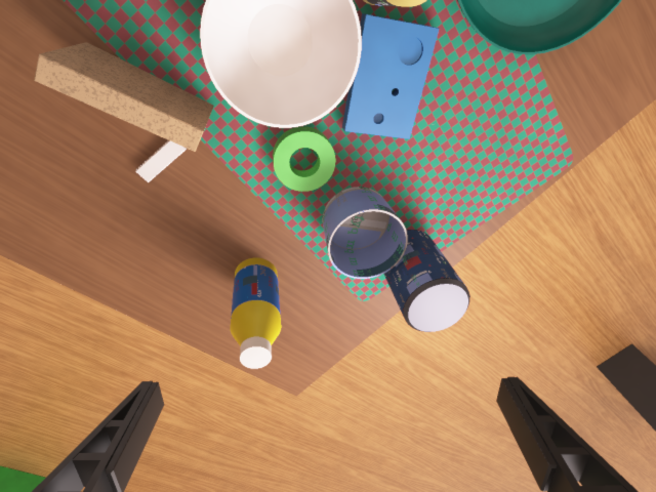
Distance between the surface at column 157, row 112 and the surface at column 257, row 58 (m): 0.118
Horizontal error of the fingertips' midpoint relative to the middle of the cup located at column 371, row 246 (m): 0.154
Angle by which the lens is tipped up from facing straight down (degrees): 33
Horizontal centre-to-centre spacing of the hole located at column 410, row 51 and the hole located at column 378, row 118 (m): 0.066
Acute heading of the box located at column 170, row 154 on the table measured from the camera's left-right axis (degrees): 37
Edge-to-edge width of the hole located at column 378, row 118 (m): 0.011
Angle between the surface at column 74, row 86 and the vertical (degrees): 90
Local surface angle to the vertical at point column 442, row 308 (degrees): 90
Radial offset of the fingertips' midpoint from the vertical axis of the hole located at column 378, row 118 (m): 0.100
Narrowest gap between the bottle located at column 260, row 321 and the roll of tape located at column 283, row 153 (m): 0.105
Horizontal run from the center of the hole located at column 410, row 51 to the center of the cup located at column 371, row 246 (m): 0.185
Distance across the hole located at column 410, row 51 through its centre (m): 0.024
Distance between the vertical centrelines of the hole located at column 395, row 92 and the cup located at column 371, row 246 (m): 0.148
